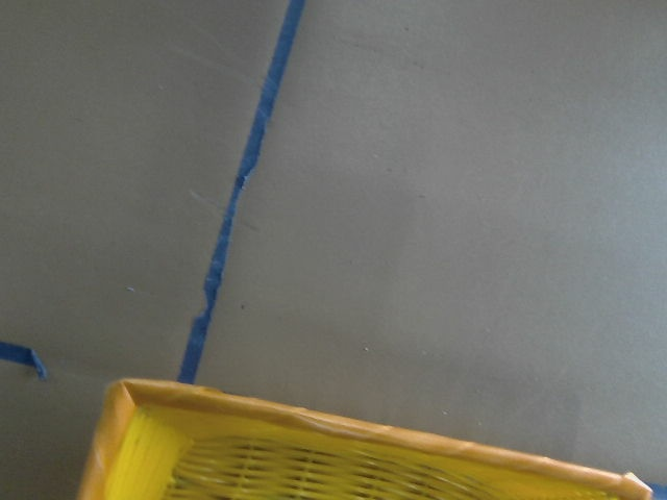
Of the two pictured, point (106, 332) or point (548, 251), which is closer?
point (106, 332)

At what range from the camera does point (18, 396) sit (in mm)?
279

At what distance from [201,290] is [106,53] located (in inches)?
6.32

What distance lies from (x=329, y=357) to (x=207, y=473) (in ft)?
0.319

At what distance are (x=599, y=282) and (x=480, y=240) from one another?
0.092m

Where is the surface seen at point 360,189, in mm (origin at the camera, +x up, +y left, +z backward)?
(39, -17, -318)

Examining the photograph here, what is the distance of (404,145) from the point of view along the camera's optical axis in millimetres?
325

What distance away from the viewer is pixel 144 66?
30.5 centimetres

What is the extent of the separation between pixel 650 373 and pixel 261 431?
0.273 metres

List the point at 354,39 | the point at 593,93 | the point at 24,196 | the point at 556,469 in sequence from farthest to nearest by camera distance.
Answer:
the point at 593,93, the point at 354,39, the point at 24,196, the point at 556,469

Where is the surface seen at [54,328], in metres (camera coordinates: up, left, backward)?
(-0.048, 0.166, -0.285)

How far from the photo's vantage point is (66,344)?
28.5 cm

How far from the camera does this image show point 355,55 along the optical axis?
12.80 inches

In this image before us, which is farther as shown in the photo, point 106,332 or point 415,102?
point 415,102

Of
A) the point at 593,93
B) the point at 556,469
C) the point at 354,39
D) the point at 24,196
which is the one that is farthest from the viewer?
the point at 593,93

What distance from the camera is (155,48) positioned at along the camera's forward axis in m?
0.307

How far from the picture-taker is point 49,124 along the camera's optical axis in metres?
0.294

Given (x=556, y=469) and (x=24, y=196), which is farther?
(x=24, y=196)

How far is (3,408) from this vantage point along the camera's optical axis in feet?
0.909

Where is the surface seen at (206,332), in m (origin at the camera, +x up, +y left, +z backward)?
(-0.052, 0.079, -0.297)

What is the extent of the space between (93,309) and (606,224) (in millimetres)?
346

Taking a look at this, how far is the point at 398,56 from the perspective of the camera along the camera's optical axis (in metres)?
0.329

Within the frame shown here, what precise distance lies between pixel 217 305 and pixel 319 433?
0.107m
